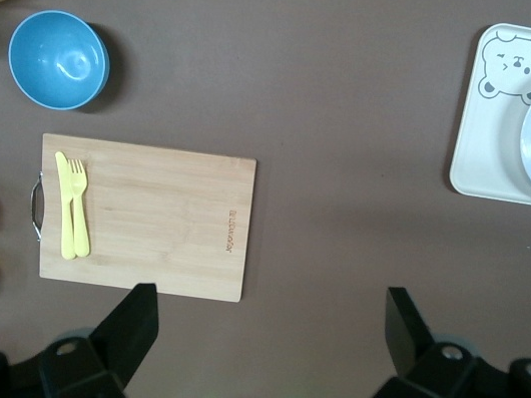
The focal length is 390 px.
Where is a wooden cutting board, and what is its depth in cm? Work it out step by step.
Position in the image: (167, 212)
Endpoints: (44, 205), (247, 231)
Apparent size = √((247 − 44)² + (231 − 205)²) = 205 px
Real size ≈ 32.3 cm
Distance = focal length × real size / apparent size = 390 × 32.3 / 205 = 61.4 cm
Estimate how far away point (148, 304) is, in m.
0.143
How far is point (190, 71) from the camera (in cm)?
59.0
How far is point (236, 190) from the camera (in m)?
0.606
